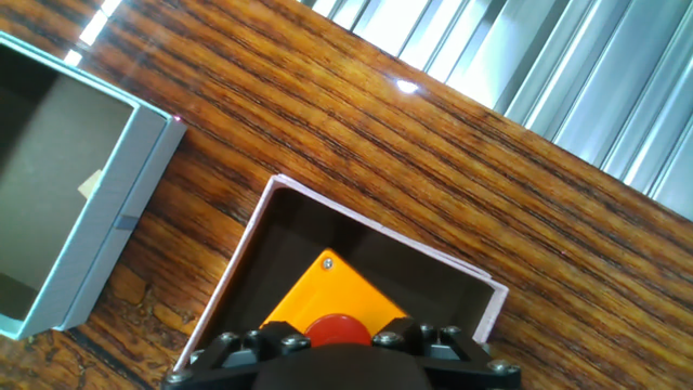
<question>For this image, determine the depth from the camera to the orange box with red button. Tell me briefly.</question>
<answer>Looks like 10.8 inches.</answer>
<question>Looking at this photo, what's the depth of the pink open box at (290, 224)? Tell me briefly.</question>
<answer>About 13.5 inches from the camera.</answer>
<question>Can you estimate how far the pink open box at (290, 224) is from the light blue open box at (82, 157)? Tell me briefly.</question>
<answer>6.1 inches</answer>
